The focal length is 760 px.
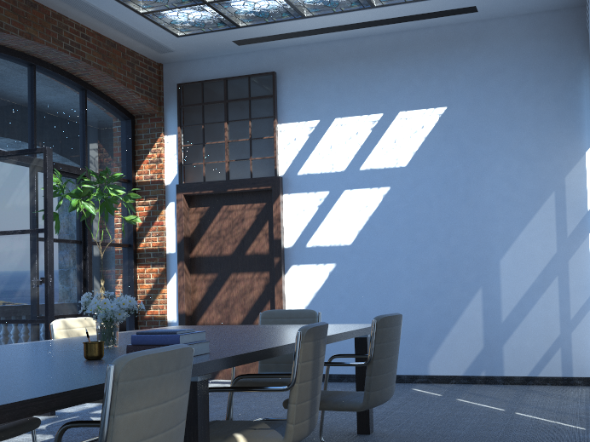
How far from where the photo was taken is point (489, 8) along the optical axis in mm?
7994

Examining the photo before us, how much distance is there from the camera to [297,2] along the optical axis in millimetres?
7838

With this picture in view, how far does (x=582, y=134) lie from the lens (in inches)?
310

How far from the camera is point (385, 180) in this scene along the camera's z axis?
8.62 m

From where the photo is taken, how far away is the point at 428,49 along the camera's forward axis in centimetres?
855

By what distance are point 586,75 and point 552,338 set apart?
9.19ft

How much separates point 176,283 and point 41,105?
8.71ft

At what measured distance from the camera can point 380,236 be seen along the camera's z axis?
8.60 metres

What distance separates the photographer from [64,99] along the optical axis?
8693 millimetres

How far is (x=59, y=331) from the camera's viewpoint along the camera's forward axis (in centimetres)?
542

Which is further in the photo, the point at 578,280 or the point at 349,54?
the point at 349,54

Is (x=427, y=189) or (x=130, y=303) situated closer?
(x=130, y=303)

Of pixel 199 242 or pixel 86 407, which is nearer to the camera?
pixel 86 407

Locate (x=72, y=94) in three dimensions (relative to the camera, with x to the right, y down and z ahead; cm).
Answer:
(-254, -144, 883)

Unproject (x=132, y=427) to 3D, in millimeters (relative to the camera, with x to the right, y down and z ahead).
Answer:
(-474, 604, 2208)

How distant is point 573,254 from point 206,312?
4393 mm

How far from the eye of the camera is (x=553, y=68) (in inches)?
316

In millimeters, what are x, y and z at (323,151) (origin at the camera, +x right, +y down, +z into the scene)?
(339, -820, 8925)

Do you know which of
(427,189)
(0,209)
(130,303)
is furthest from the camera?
(427,189)

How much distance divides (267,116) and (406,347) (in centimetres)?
320

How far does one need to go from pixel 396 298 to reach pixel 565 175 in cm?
226

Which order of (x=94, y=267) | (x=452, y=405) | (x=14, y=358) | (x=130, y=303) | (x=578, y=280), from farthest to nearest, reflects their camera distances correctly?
(x=94, y=267)
(x=578, y=280)
(x=452, y=405)
(x=130, y=303)
(x=14, y=358)

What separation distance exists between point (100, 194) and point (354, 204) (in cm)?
285
